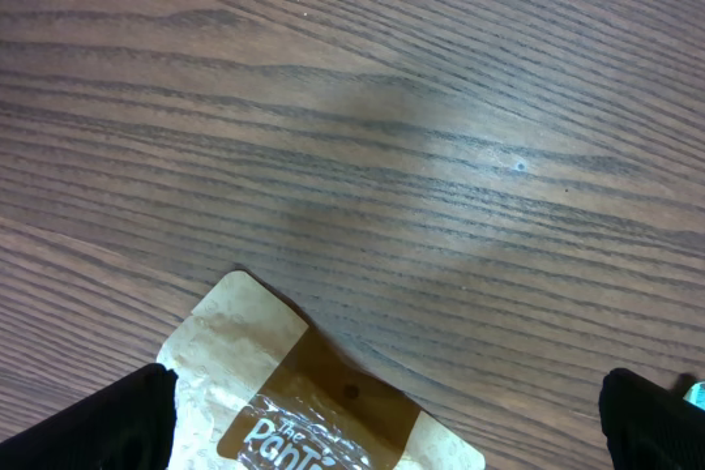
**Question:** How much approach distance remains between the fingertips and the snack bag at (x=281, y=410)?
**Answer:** 6.0 cm

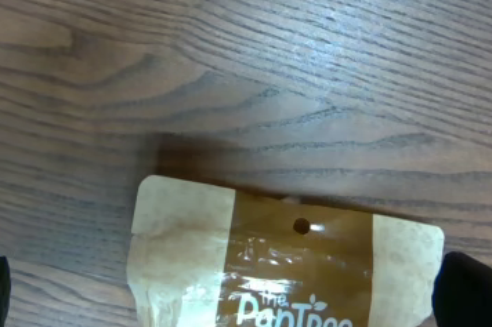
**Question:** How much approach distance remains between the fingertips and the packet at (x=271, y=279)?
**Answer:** 7.3 cm

